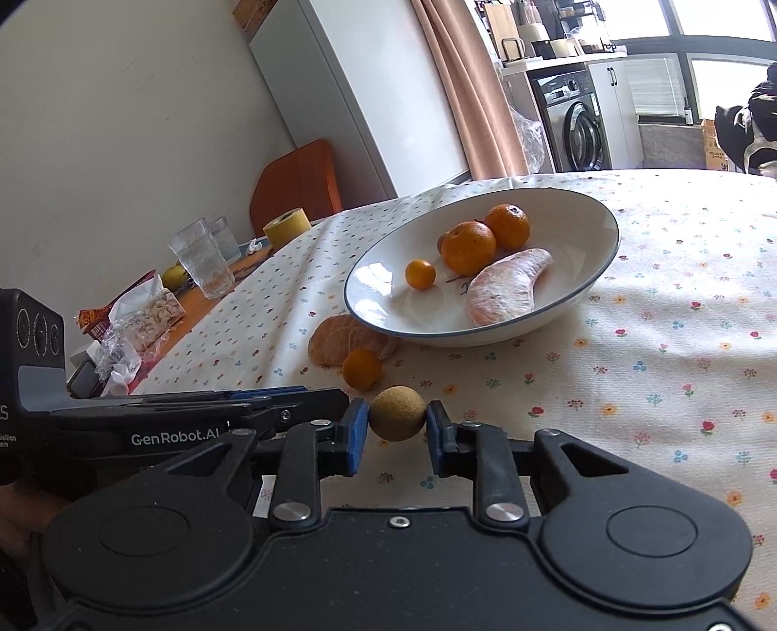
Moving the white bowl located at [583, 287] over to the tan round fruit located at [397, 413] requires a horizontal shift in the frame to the left.
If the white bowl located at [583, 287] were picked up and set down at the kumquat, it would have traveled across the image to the left.
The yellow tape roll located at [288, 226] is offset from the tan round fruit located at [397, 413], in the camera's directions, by 7.2in left, 7.5in up and 17.4in forward.
